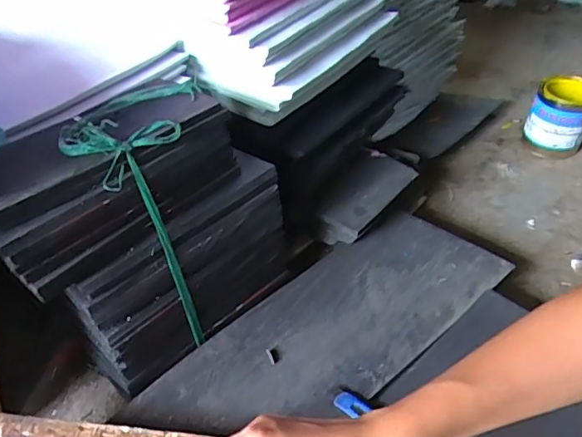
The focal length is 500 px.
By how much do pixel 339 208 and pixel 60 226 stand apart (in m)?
0.421

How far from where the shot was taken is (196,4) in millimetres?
693

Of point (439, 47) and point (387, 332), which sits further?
point (439, 47)

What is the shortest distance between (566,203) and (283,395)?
2.177ft

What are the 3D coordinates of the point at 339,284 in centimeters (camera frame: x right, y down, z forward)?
(6.9, 9.5, 72.3)

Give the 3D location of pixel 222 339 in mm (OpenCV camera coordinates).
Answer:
(-90, 158, 653)

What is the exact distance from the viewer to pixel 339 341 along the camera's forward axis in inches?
25.99

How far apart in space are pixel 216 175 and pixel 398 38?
533 millimetres

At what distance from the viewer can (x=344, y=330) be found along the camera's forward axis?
0.676m

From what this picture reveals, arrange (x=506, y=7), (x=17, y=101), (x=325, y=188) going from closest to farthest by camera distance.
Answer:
(x=325, y=188) < (x=17, y=101) < (x=506, y=7)

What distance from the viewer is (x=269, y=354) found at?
64.0 centimetres

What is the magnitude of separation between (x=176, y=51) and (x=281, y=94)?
213 mm

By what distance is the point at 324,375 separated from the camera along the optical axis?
24.13 inches

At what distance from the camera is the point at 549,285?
2.558ft

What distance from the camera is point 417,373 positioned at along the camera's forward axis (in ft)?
2.018

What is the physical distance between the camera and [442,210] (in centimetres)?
93.9

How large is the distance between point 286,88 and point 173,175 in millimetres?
216

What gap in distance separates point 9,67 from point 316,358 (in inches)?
28.70

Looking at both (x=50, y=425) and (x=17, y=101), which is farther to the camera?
(x=17, y=101)

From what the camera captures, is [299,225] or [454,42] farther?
[454,42]

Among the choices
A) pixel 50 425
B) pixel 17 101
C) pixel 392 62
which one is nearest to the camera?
pixel 50 425

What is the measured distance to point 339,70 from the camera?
81.9 centimetres

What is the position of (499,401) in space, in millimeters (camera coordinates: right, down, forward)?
(125, 110, 307)
